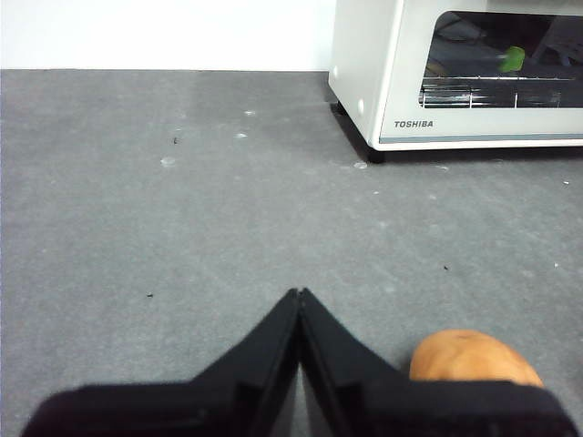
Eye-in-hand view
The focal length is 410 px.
> Point (66, 249) nearer to the lens than point (524, 155)? Answer in JSON.
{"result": true}
> Point (558, 200) vs point (536, 266): is the first one nearer the camera? Answer in JSON.
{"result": false}
> So which is further, point (74, 266) or point (381, 45)? Answer in JSON.
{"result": "point (381, 45)"}
> Quick one: depth of point (148, 228)? (in cm) Answer in JSON.
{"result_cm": 34.5}
> Kindly provide the distance between point (148, 228) and point (558, 200). (in cm) Answer in JSON.
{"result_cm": 39.5}
> What is the Euclidean distance between point (536, 266) and point (66, 249)? (in cm) Answer in JSON.
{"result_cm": 37.1}
